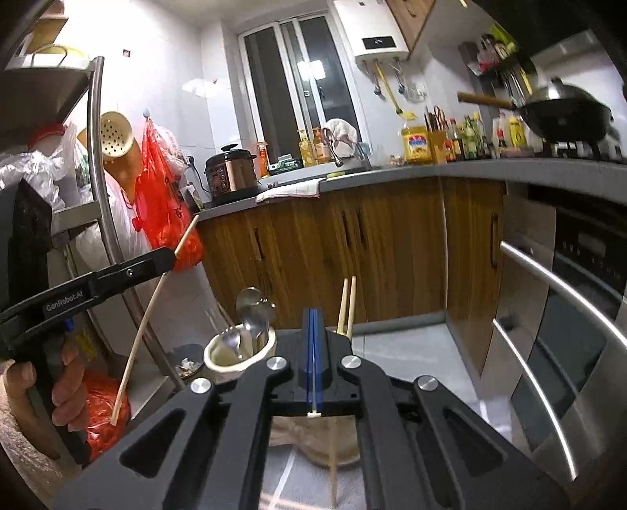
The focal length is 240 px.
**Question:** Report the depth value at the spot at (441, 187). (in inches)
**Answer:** 34.8 inches.

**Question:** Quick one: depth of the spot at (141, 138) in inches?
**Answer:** 31.7 inches.

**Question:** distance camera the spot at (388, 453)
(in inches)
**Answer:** 1.6 inches.

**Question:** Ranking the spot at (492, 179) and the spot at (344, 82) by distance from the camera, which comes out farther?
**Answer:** The spot at (344, 82).

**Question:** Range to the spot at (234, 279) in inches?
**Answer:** 47.5 inches.

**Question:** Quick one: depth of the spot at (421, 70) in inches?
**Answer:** 43.4 inches.

